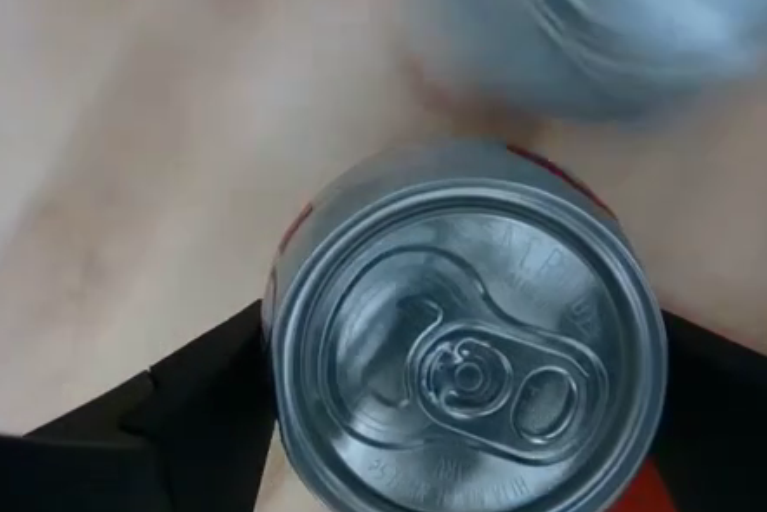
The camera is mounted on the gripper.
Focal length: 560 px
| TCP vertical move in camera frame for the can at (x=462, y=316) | Up |
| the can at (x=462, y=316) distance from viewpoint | 8.2 cm |
